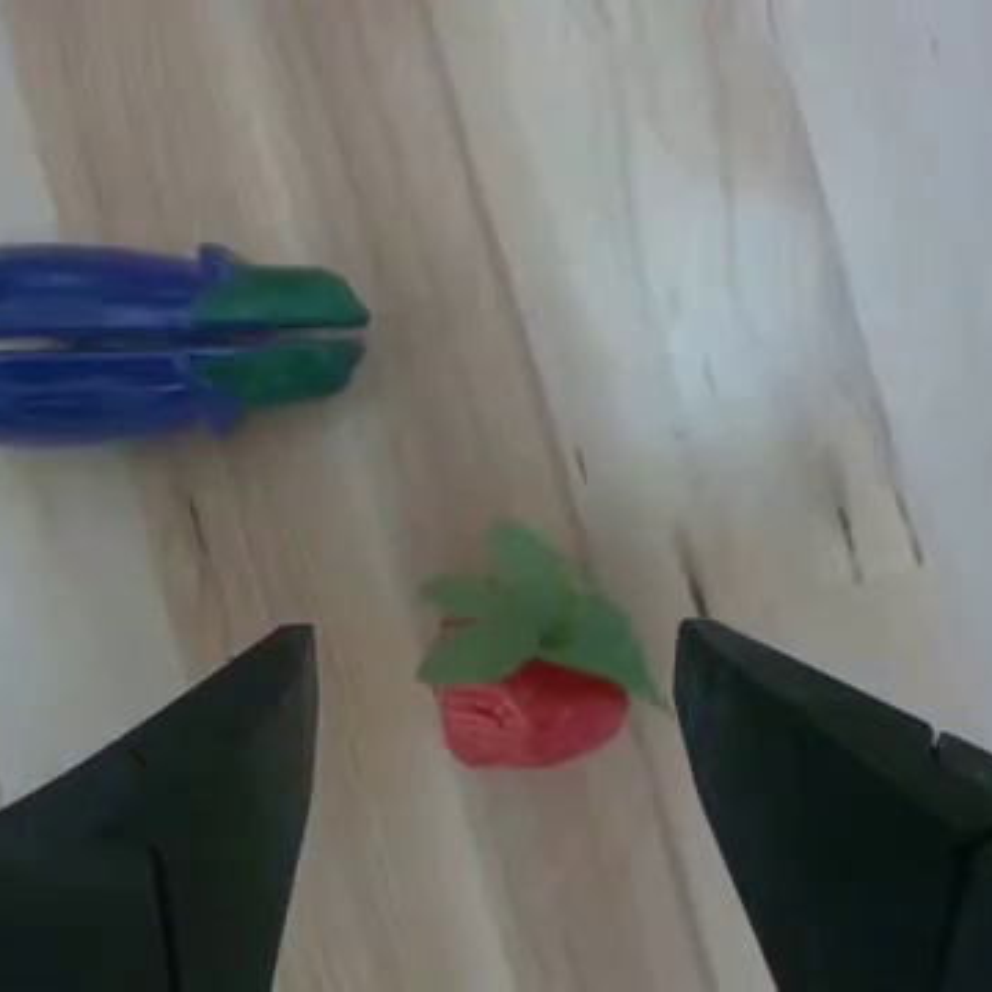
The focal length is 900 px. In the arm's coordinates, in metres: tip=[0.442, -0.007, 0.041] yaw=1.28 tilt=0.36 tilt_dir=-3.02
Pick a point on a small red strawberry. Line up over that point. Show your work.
Small red strawberry: at (535, 698)
Spot straight below the gripper: (512, 622)
Gap right in the picture ≈ 0.004 m
Gap up in the picture ≈ -0.010 m
Picture right, in the arm's axes = (cos(yaw), sin(yaw)) = (cos(1.28), sin(1.28)) = (0.287, 0.958)
Picture up, in the arm's axes = (-sin(yaw), cos(yaw)) = (-0.958, 0.287)
Move = gap right * picture right + gap up * picture up = 0.004 * (0.287, 0.958) + (-0.010) * (-0.958, 0.287) = (0.011, 0.001) m
New position = tip + move = (0.442, -0.007) + (0.011, 0.001) = (0.453, -0.006) m
Length of the move = sqrt(0.011^2 + 0.001^2) = 0.011 m
Lined up before the move (within 0.02 m)? 0.011 < 0.02, so yes
